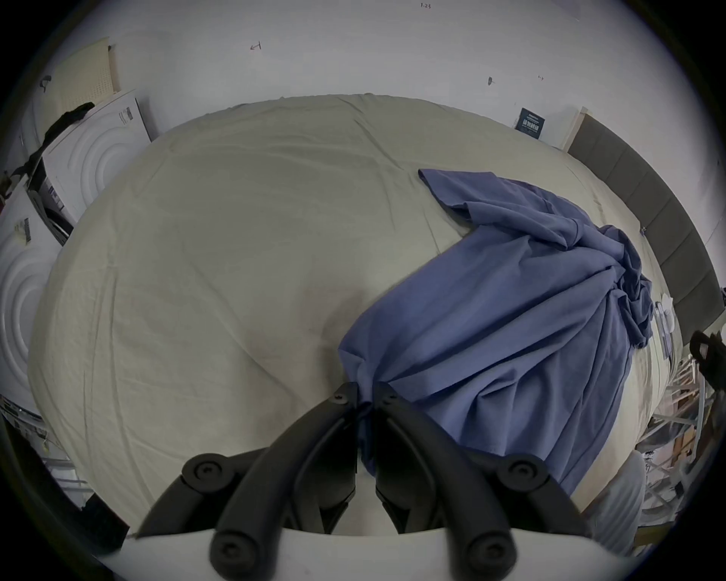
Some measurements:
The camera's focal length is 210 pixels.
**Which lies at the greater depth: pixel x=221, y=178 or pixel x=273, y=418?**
The more distant is pixel x=221, y=178.

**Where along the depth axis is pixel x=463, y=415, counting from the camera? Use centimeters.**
10.9cm.

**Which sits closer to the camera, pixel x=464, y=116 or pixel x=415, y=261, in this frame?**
Pixel x=415, y=261 is the nearer one.

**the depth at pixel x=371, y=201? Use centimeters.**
20.0cm or so.

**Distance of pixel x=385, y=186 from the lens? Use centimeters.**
Maybe 21.5cm.

